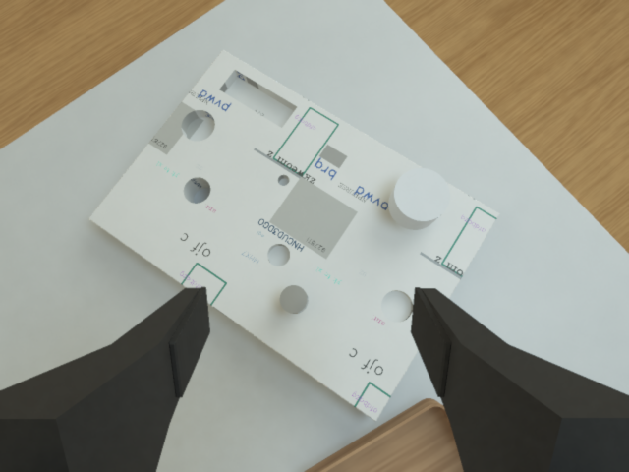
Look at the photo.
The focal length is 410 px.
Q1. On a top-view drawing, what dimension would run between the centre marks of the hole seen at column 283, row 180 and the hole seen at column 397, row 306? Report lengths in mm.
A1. 102

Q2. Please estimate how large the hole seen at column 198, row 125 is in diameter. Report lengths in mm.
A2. 22

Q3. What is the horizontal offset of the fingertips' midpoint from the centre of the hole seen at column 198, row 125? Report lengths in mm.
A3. 143

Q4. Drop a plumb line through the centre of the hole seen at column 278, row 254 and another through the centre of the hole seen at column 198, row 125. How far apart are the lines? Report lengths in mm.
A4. 100

